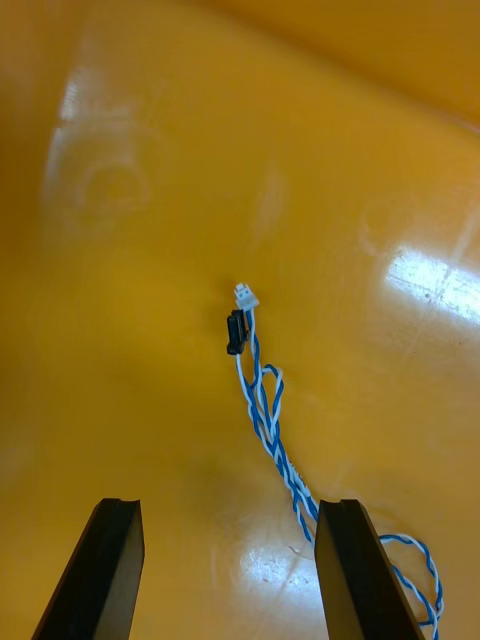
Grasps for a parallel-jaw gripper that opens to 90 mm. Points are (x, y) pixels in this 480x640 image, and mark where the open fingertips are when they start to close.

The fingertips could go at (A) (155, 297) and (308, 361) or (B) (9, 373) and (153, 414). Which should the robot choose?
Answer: A

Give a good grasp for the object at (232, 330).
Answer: [[195, 301], [283, 328]]

